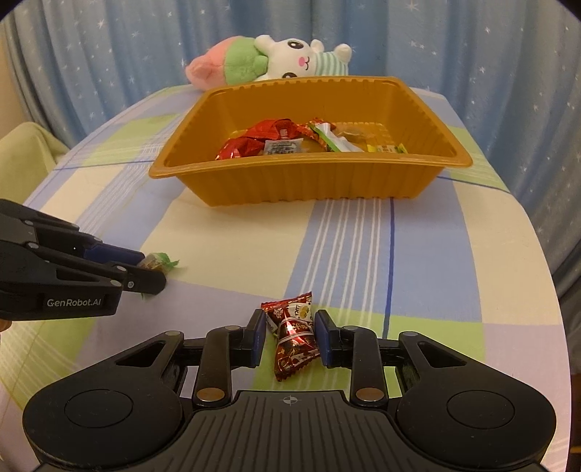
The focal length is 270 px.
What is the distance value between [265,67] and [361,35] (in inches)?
13.16

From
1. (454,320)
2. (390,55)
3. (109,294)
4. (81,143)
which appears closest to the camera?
(109,294)

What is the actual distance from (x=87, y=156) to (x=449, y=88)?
34.40 inches

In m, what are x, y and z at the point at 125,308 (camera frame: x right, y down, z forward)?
(-0.133, 0.046, 0.189)

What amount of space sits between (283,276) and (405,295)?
3.56 inches

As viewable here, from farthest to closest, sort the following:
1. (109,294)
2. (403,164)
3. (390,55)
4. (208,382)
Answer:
(390,55)
(403,164)
(109,294)
(208,382)

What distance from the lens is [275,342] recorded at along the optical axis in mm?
148

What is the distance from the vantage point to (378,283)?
7.46 inches

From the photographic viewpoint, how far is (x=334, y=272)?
19.9 cm

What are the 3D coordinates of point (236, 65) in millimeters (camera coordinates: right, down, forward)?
(-98, -342, 413)

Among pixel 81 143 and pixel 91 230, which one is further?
pixel 81 143

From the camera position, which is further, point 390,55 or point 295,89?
point 390,55

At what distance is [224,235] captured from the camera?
0.764 feet

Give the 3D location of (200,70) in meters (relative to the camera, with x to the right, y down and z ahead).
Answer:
(-0.162, -0.330, 0.400)

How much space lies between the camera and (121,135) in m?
0.440

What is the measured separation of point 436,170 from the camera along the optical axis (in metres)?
0.200

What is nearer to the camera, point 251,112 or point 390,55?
point 251,112

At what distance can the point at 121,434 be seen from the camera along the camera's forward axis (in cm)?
3.8

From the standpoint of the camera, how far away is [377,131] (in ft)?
1.074

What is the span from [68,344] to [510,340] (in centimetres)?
35.2

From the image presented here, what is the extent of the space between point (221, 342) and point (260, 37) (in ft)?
1.789

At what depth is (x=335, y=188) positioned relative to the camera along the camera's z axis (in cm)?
23.6

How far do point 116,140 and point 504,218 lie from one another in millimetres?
634
